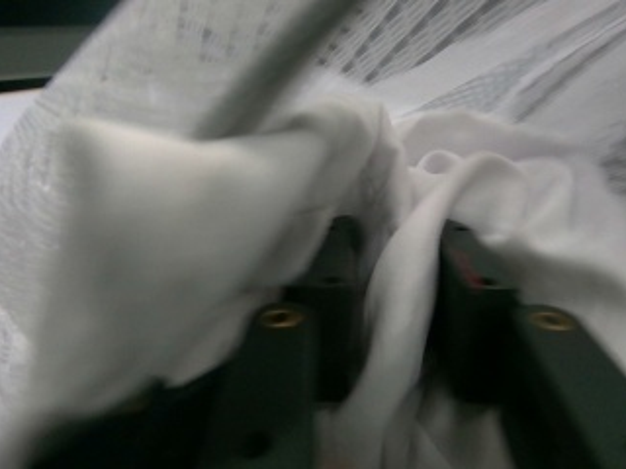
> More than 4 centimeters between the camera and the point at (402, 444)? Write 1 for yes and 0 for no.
1
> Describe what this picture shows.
A black two-fingered gripper pinches a bunched-up piece of white fabric, with a white mesh-like material behind it.
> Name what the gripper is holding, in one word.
fabric
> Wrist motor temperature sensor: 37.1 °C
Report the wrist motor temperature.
37.1 °C
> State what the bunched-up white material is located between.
the black gripper fingers
